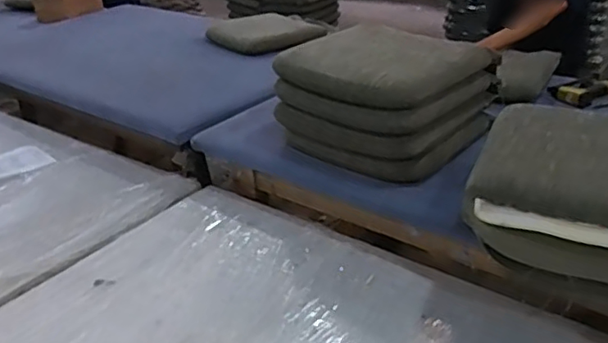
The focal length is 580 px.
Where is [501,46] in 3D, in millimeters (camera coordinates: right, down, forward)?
(679, -430, 2006)

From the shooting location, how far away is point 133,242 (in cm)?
146.3

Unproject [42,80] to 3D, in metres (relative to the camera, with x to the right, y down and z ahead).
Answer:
(-0.960, -0.335, 2.135)

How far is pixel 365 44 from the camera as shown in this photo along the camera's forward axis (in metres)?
1.50

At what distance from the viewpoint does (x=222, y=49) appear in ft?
7.84

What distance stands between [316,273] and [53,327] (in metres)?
0.57

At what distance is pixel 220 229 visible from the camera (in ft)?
4.91

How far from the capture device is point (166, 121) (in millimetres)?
1738

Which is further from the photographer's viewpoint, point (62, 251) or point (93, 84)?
point (93, 84)

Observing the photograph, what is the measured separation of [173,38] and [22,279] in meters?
1.44

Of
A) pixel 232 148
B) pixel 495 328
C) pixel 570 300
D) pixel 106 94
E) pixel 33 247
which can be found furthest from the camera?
pixel 106 94

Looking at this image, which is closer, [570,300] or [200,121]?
[570,300]

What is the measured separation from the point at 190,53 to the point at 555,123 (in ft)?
5.20

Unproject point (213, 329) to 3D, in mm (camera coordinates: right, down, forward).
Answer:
(-183, 318, 1174)

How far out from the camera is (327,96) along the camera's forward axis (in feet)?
4.57

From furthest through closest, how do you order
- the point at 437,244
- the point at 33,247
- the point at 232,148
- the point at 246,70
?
the point at 246,70, the point at 232,148, the point at 33,247, the point at 437,244

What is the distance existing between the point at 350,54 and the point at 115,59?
1.25m

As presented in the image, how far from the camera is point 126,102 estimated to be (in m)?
1.91

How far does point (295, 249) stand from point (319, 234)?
0.274 feet

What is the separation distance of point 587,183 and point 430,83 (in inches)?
17.02

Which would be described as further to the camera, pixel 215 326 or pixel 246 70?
pixel 246 70

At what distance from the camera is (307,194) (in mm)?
1603

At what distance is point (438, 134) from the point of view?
1344mm
